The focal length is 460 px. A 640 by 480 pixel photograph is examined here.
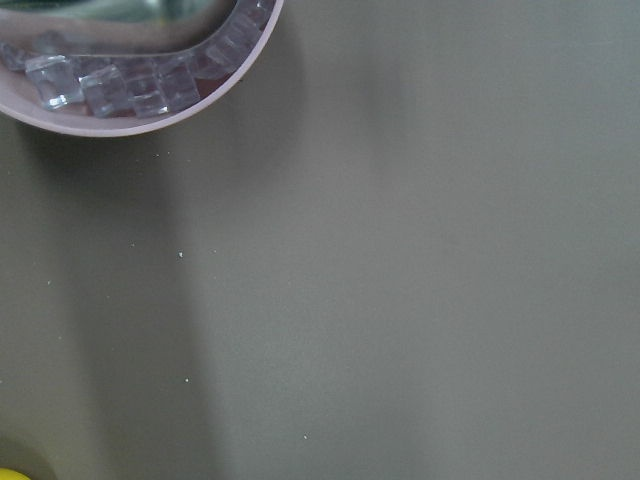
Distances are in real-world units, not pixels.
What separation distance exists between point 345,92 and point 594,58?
0.19 metres

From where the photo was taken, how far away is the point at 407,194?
0.35m

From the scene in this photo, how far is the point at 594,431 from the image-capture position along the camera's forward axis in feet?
1.29

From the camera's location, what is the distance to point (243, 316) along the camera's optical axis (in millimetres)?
358

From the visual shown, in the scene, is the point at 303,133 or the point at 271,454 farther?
the point at 271,454

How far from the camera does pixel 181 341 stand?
35.7cm

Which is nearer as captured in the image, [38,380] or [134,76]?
[134,76]

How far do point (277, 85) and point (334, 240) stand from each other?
0.399 feet

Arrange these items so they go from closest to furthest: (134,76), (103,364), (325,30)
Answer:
1. (134,76)
2. (325,30)
3. (103,364)

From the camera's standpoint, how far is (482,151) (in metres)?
0.35

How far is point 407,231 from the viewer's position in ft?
1.17

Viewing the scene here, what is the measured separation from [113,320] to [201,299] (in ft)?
0.22

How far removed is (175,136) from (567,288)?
32.8 cm

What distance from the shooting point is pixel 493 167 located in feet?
1.17

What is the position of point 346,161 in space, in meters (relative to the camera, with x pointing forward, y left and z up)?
(0.347, -0.019, 0.058)

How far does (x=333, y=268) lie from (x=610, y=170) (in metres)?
0.23

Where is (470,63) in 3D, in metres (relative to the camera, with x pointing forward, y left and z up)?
(0.343, -0.111, 0.130)

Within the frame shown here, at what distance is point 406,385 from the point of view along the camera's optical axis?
14.77 inches

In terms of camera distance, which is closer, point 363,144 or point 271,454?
point 363,144

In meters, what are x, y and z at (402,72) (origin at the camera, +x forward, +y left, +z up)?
(0.341, -0.060, 0.122)

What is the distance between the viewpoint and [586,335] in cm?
38.0

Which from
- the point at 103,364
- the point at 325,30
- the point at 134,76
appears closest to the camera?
the point at 134,76

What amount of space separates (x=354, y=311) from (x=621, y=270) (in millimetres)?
220
